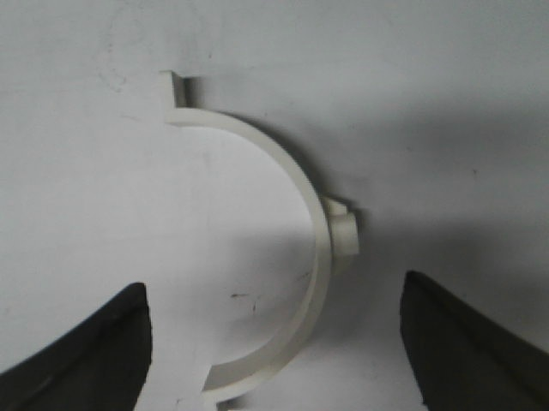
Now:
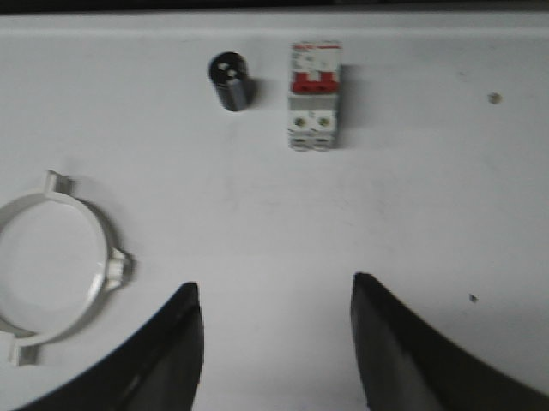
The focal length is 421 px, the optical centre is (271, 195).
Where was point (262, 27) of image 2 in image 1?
out of view
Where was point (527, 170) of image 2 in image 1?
out of view
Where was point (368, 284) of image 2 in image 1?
on the gripper
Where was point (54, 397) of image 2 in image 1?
on the gripper
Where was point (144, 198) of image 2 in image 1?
out of view
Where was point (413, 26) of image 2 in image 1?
out of view
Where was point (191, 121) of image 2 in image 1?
out of view
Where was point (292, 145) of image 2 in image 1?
out of view
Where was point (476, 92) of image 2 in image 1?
out of view
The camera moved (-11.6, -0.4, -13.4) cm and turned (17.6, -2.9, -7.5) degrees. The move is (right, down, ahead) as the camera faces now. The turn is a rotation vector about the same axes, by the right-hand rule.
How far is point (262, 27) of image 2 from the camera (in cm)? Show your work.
In image 1: out of view, so can't triangulate
Estimated depth: about 38.2 cm
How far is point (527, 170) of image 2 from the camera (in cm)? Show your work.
In image 1: out of view, so can't triangulate
Estimated depth: about 33.5 cm
